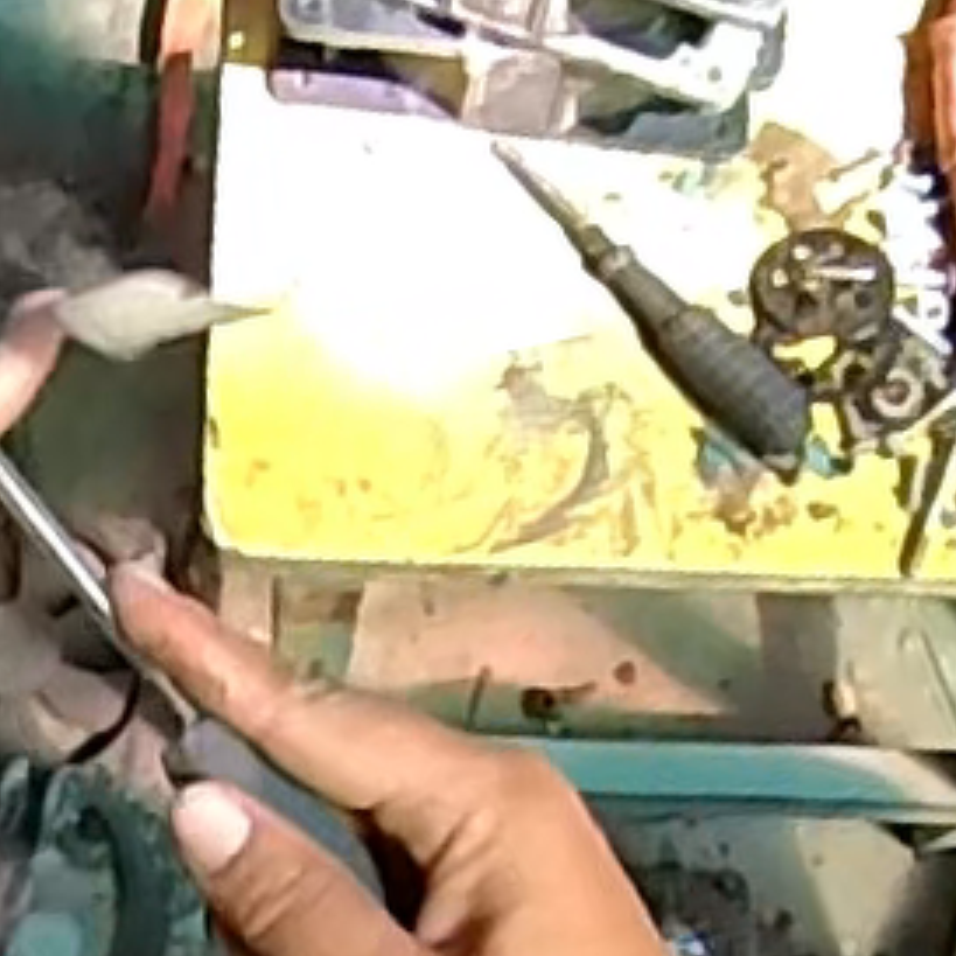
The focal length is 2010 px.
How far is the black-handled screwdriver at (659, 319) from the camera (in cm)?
48.2
